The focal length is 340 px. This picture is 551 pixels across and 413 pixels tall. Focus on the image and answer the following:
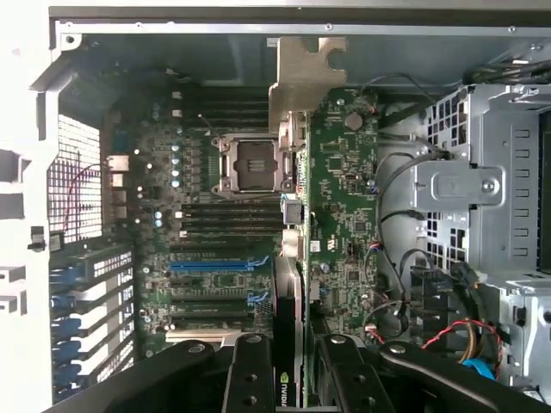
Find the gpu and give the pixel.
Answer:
[292, 259]

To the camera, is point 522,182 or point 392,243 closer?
point 522,182

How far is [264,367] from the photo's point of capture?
0.088 m

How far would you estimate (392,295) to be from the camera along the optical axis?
409 millimetres

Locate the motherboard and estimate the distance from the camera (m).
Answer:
(216, 216), 0.394 m

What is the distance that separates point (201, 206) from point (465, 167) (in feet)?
0.912

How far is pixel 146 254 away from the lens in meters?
0.397

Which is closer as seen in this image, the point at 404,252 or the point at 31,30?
the point at 31,30

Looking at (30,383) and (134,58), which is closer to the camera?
(30,383)

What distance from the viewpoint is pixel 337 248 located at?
40.1 cm

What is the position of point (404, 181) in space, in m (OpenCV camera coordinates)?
(0.158, -0.036, 0.412)

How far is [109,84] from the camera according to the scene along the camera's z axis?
32.0 centimetres

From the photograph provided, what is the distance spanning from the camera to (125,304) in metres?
0.372

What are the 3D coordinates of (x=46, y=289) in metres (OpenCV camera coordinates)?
(-0.168, 0.058, 0.246)

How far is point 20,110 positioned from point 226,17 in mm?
322

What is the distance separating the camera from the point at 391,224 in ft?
1.358

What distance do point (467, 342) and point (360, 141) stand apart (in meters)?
0.238

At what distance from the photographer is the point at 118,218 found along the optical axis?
382mm

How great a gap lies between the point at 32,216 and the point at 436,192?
0.339 metres
